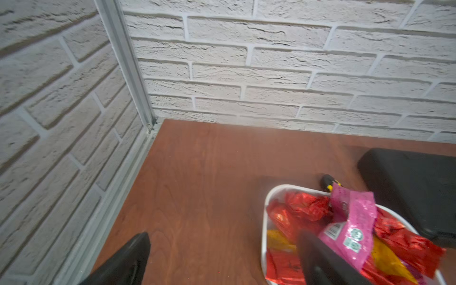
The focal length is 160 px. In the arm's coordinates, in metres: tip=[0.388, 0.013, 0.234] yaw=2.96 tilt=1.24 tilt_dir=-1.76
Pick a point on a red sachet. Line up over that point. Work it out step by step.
Red sachet: pixel (412, 246)
Where the gripper would land: (220, 283)
Gap right in the image ≈ 0.265 m
Gap up in the image ≈ 0.028 m
Image right, in the arm's axes = (cos(yaw), sin(yaw)) = (cos(2.96), sin(2.96)) = (-0.984, 0.181)
Image up, in the arm's axes = (-sin(yaw), cos(yaw)) = (-0.181, -0.984)
Move = gap right · image right + gap up · image up = 0.265 · (-0.984, 0.181) + 0.028 · (-0.181, -0.984) = (-0.266, 0.020) m
Goal = tip + move = (0.388, 0.013) + (-0.266, 0.020) = (0.122, 0.033) m
Distance to move = √((-0.266)² + 0.020²) = 0.267 m
Already lined up (within 0.02 m)? 0.267 ≥ 0.02, so no
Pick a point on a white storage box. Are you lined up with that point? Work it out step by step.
White storage box: pixel (277, 192)
Where the gripper would land: (220, 283)
Gap right in the image ≈ 0.108 m
Gap up in the image ≈ 0.121 m
Image right, in the arm's axes = (cos(yaw), sin(yaw)) = (cos(2.96), sin(2.96)) = (-0.984, 0.181)
Image up, in the arm's axes = (-sin(yaw), cos(yaw)) = (-0.181, -0.984)
Move = gap right · image right + gap up · image up = 0.108 · (-0.984, 0.181) + 0.121 · (-0.181, -0.984) = (-0.128, -0.100) m
Goal = tip + move = (0.388, 0.013) + (-0.128, -0.100) = (0.260, -0.087) m
Distance to move = √((-0.128)² + (-0.100)²) = 0.162 m
Lined up (within 0.02 m)? 0.162 ≥ 0.02, so no
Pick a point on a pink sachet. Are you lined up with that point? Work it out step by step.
Pink sachet: pixel (347, 235)
Where the gripper would land: (220, 283)
Gap right in the image ≈ 0.172 m
Gap up in the image ≈ 0.038 m
Image right, in the arm's axes = (cos(yaw), sin(yaw)) = (cos(2.96), sin(2.96)) = (-0.984, 0.181)
Image up, in the arm's axes = (-sin(yaw), cos(yaw)) = (-0.181, -0.984)
Move = gap right · image right + gap up · image up = 0.172 · (-0.984, 0.181) + 0.038 · (-0.181, -0.984) = (-0.176, -0.006) m
Goal = tip + move = (0.388, 0.013) + (-0.176, -0.006) = (0.212, 0.007) m
Distance to move = √((-0.176)² + (-0.006)²) = 0.176 m
Lined up (within 0.02 m)? 0.176 ≥ 0.02, so no
